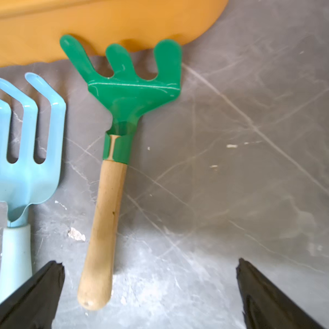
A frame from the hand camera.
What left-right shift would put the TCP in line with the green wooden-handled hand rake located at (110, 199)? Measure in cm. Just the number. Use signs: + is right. -2.2
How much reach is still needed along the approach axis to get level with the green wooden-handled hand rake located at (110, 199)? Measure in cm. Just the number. 4.0
